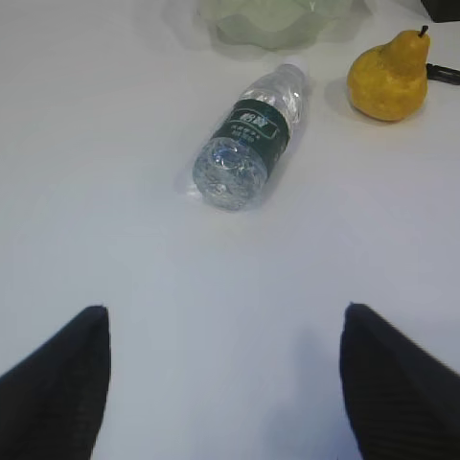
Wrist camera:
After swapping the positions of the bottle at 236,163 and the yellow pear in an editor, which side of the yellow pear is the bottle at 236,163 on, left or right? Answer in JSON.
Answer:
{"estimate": "right"}
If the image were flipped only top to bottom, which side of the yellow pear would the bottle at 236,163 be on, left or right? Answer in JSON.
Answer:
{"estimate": "left"}
